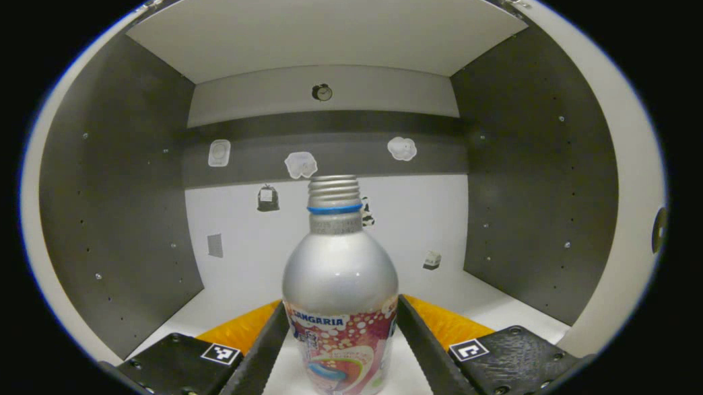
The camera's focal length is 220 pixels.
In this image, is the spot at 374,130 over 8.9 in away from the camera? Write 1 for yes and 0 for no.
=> 1
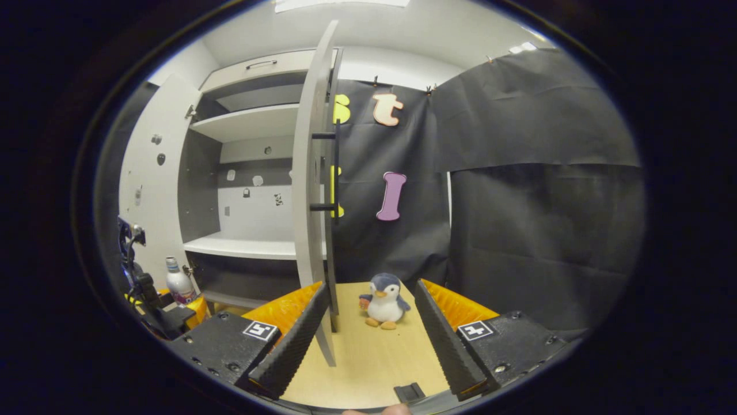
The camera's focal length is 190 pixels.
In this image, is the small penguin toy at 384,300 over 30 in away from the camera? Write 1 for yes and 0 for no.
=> 0
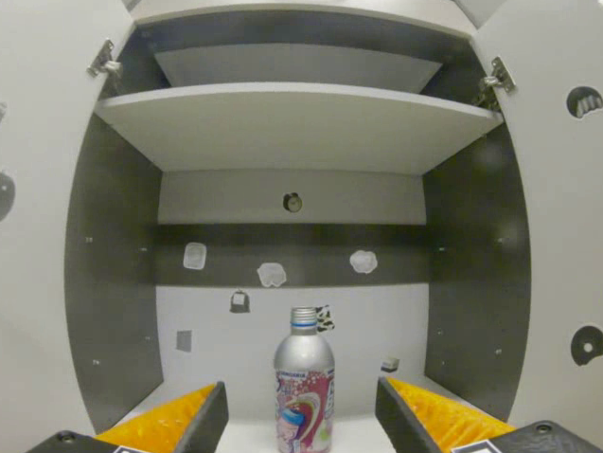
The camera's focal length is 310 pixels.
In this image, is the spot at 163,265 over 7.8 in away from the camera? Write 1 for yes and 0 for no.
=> 1
